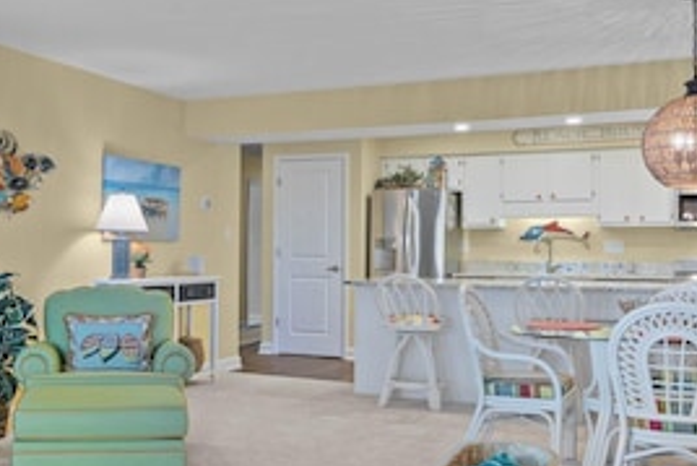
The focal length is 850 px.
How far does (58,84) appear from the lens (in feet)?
18.4

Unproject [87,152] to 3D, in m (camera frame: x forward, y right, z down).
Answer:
(5.89, -1.87, -0.57)

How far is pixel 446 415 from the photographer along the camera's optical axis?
5.62 metres

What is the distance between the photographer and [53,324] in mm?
4146

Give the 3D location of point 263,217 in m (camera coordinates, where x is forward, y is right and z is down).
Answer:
(8.81, -0.91, -0.16)

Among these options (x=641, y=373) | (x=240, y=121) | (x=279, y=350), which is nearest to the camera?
(x=641, y=373)

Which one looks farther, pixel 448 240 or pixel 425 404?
pixel 448 240

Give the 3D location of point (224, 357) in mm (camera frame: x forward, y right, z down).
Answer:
(7451, -1114, 1107)

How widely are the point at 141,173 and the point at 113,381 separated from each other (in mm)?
2911

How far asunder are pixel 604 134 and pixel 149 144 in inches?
154

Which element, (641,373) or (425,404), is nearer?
(641,373)

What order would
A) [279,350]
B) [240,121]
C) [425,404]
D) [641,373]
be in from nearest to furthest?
[641,373]
[425,404]
[240,121]
[279,350]

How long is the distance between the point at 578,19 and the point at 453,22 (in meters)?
0.66

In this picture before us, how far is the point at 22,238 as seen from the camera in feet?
17.3

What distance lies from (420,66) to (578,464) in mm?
2853

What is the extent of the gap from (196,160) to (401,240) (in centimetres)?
215

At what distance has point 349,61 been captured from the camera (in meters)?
5.78

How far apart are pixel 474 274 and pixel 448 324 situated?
8.11ft

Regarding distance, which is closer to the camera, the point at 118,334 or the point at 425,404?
the point at 118,334

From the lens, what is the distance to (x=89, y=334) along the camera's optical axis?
4099mm

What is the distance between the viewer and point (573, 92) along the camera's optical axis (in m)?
6.07

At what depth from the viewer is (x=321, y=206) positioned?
28.3ft

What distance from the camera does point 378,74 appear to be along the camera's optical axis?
621cm
